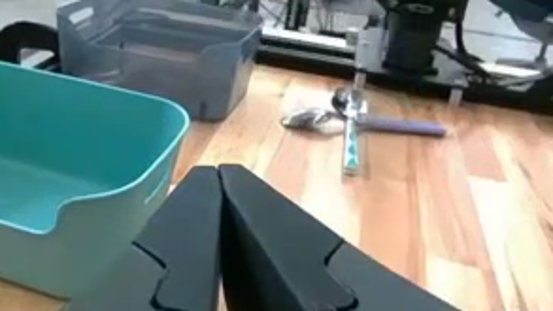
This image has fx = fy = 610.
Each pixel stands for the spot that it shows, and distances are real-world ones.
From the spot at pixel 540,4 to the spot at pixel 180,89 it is 250.3 cm.
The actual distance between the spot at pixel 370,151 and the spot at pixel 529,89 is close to 26.2 cm.
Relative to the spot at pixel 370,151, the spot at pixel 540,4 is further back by 211.0 cm.
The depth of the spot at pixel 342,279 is 6.9 cm.
